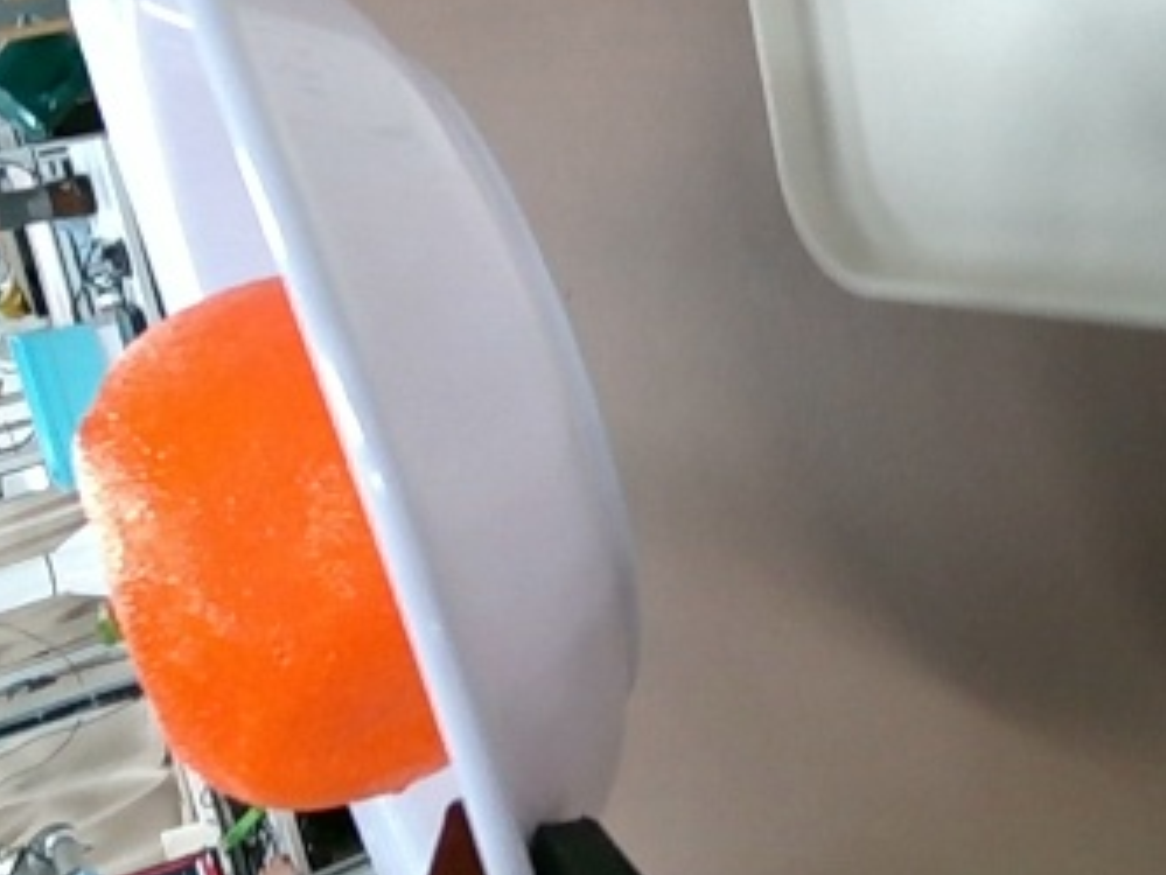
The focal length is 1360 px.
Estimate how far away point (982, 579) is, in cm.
36.3
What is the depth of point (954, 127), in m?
0.32
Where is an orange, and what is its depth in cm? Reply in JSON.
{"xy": [257, 617], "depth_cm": 16.0}
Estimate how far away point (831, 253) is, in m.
0.36
